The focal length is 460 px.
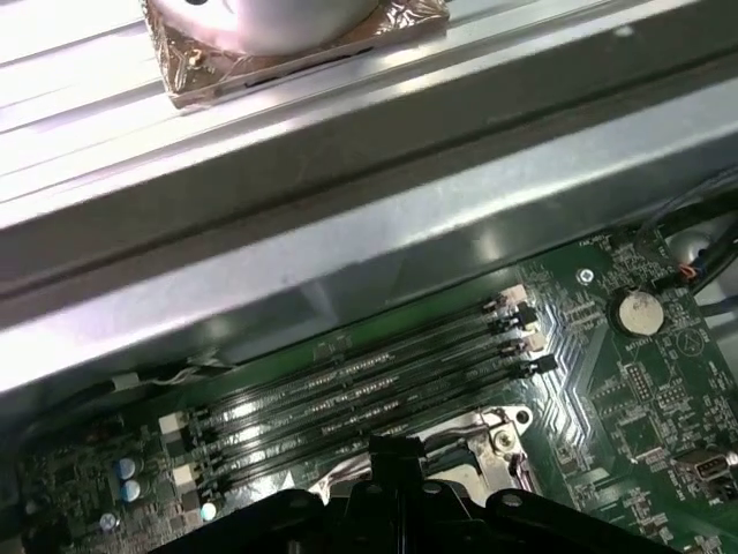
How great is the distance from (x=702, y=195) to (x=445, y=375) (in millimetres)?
162

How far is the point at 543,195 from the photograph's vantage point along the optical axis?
58mm

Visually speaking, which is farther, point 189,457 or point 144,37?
point 144,37

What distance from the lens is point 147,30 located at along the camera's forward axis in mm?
258

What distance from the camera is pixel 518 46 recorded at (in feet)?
0.843

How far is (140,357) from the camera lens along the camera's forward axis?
13.6cm

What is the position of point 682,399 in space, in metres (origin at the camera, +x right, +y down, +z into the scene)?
(0.140, 0.052, 0.201)

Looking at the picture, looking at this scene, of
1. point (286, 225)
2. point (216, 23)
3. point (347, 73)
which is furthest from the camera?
point (347, 73)

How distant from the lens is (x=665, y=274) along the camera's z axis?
210mm

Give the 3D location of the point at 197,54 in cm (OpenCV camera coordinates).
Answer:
(-9.3, -12.4, 24.6)

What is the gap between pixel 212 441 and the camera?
7.52 inches

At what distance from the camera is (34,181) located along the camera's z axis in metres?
0.237

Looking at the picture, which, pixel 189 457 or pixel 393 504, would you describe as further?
pixel 189 457

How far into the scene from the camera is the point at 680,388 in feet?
0.663

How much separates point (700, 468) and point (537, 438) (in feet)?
0.212

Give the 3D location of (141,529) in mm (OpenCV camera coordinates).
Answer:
(-95, 103, 189)

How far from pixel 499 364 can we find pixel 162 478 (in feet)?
0.503

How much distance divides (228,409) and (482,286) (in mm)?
124

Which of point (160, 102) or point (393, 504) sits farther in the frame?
point (160, 102)

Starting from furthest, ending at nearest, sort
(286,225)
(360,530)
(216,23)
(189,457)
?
(216,23) → (189,457) → (360,530) → (286,225)

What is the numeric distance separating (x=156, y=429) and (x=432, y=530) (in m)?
0.144

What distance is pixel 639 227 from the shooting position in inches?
8.39

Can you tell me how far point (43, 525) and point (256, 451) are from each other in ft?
0.282
